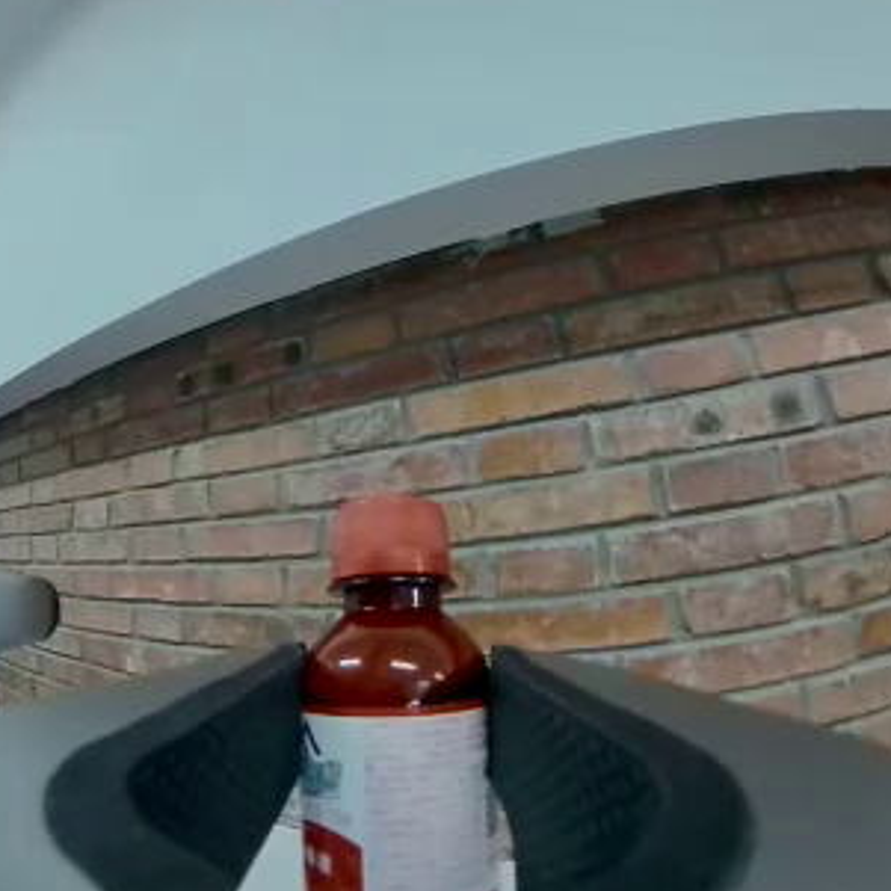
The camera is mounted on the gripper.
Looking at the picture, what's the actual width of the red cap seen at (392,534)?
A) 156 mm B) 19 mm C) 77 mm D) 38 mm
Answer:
B)
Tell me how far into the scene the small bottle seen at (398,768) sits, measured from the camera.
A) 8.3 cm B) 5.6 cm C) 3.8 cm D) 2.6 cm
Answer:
A)
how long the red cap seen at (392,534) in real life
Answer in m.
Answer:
0.027 m
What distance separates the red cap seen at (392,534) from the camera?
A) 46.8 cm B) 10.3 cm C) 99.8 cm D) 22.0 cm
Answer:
B)
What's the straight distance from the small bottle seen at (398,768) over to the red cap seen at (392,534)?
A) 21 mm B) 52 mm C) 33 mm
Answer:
B)
